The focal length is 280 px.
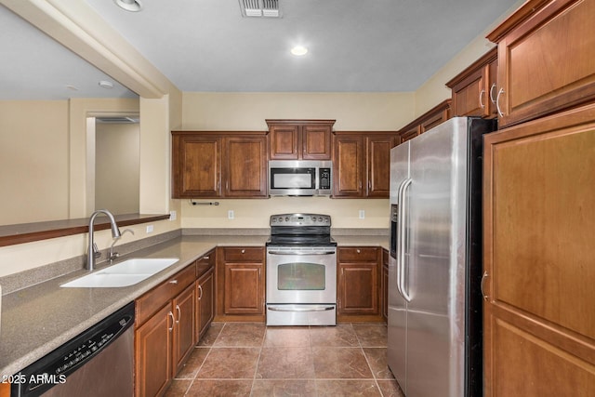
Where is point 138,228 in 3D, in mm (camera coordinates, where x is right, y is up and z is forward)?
(-1532, -287, 2684)

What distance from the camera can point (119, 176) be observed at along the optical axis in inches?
208

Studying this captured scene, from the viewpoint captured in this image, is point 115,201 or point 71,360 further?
point 115,201

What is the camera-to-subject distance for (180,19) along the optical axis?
2119 millimetres

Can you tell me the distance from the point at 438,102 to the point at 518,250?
7.87 feet

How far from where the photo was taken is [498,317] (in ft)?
3.98

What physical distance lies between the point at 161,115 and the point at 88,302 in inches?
95.7

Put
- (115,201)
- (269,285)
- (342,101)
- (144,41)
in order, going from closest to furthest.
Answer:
(144,41) < (269,285) < (342,101) < (115,201)

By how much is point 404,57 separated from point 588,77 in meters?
2.07

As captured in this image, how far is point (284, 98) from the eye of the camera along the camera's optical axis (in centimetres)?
365

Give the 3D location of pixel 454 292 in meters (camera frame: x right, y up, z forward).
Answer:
(0.78, -0.47, 1.39)

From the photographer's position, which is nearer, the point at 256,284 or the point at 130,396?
the point at 130,396

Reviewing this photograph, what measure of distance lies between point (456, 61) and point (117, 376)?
11.5ft

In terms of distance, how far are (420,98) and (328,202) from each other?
1.74 metres

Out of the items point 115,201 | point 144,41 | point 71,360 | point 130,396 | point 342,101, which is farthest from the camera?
point 115,201

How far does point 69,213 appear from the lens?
145 inches

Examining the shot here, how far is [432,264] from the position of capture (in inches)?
60.5

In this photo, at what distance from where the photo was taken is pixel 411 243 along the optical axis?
1.77 m

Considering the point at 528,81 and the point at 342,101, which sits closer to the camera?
the point at 528,81

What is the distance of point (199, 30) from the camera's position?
2246 millimetres

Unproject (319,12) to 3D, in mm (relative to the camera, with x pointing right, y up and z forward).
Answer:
(160, 1360, 2031)

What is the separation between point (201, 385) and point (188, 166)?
2.22 meters

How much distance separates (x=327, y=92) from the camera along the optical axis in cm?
363
